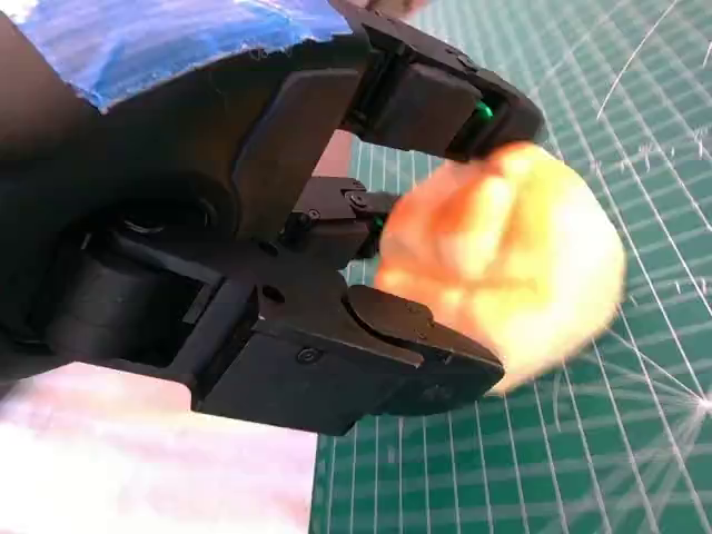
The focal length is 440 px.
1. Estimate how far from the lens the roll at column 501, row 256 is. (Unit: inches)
4.5 in or so.
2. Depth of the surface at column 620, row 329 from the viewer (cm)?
The depth is 12.2 cm.
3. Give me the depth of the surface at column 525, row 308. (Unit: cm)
I'd say 11.0 cm.
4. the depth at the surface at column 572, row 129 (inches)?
6.8 in, roughly.
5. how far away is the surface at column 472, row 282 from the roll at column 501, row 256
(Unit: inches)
approx 0.4 in
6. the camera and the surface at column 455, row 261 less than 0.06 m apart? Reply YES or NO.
NO.
